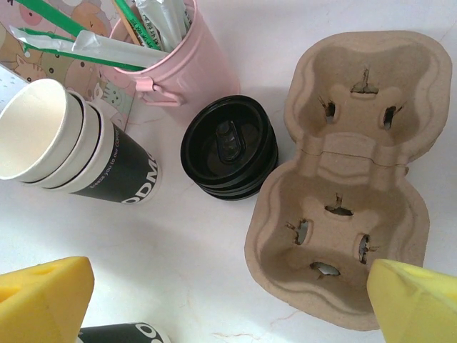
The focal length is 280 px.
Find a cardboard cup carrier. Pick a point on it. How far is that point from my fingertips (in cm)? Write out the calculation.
Where the fingertips would meet: pixel (231, 271), depth: about 9.4 cm
Cardboard cup carrier: pixel (350, 179), depth: about 19.1 cm
Forward = object depth - fingertip depth = 19.1 - 9.4 = 9.7 cm
Right of the fingertips: about 8.3 cm
Down from the fingertips: about -2.8 cm
Straight-line distance = sqrt(forward^2 + right^2 + down^2) = sqrt(9.7^2 + 8.3^2 + (-2.8)^2) = 13.1 cm
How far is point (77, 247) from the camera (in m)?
0.349
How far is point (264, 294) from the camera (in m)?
0.249
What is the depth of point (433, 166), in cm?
23.3
